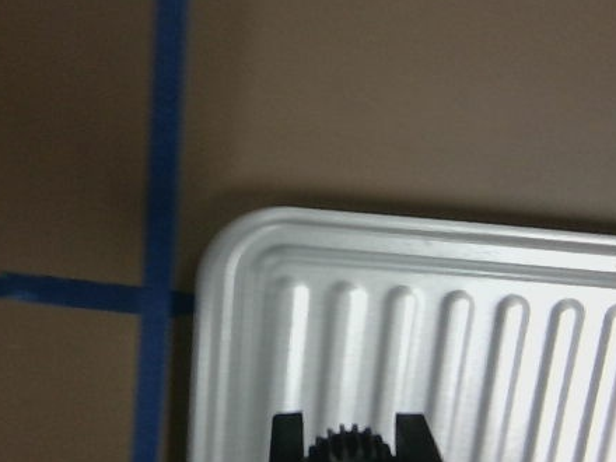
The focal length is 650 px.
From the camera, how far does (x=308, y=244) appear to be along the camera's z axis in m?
0.217

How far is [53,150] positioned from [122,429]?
100mm

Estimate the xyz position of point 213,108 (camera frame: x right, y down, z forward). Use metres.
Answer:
(-0.030, -0.039, 0.207)

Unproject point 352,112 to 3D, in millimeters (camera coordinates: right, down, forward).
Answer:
(14, -38, 210)

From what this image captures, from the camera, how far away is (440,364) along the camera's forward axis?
0.762ft

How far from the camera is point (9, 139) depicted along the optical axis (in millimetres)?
204

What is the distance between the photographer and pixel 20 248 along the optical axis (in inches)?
8.37

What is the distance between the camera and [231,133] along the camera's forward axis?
0.686ft

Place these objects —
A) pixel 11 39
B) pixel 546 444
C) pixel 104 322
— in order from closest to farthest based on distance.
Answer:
pixel 11 39
pixel 104 322
pixel 546 444

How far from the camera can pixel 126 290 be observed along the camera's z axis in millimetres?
219

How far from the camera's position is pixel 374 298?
22.4 centimetres

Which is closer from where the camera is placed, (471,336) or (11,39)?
(11,39)

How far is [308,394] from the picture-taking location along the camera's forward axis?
23.1cm

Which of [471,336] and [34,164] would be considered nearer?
[34,164]

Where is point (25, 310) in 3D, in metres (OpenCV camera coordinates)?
(-0.094, 0.027, 0.217)

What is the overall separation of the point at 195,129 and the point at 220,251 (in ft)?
0.131

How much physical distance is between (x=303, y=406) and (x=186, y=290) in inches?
2.32

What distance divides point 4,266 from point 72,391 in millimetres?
49

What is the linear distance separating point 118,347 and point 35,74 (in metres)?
0.093

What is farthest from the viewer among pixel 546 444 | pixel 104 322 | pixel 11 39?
pixel 546 444

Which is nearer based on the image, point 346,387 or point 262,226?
point 262,226

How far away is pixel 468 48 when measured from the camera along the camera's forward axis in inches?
8.22
